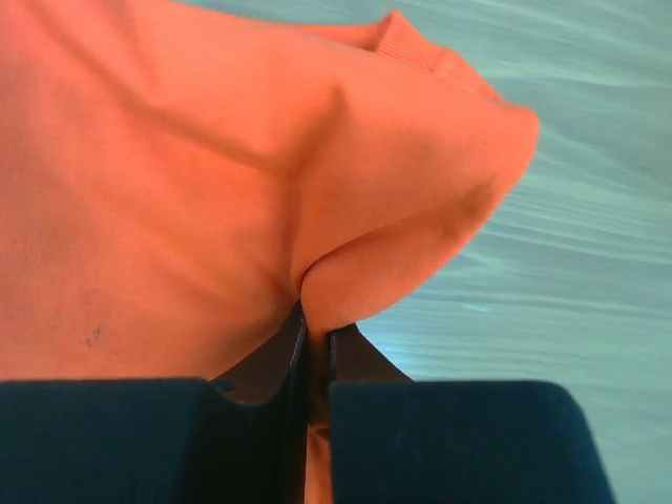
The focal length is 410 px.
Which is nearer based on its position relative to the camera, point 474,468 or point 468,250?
point 474,468

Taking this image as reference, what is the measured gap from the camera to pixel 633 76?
0.615ft

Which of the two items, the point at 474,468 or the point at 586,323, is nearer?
the point at 474,468

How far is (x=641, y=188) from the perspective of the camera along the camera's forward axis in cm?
19.9

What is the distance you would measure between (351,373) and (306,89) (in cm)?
8.4

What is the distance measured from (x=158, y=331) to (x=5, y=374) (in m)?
0.046

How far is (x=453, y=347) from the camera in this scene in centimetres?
18.0

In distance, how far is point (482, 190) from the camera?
135 millimetres

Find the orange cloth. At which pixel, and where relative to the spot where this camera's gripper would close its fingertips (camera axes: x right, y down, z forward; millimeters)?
(357, 264), offset (12, -17, -23)

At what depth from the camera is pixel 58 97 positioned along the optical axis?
0.116 metres

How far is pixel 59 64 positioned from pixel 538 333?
0.210 metres

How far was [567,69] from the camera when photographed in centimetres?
17.7

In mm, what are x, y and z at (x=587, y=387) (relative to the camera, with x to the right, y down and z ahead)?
(127, 68, 208)

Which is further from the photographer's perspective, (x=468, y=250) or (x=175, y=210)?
(x=468, y=250)

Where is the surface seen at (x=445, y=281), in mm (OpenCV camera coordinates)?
(45, 12, 174)

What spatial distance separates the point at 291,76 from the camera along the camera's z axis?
0.398 feet

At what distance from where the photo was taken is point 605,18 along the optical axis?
0.178 meters

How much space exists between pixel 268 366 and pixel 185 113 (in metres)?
0.080
